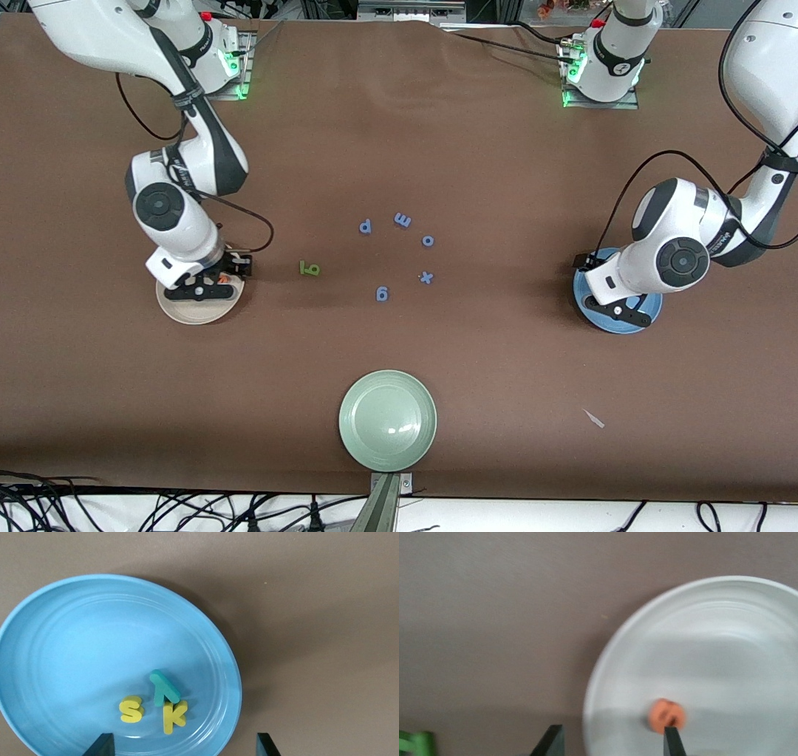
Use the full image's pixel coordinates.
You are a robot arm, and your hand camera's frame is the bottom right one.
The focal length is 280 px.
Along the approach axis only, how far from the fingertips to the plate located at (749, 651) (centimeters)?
Around 5.1 cm forward.
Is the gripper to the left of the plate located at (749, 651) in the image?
yes
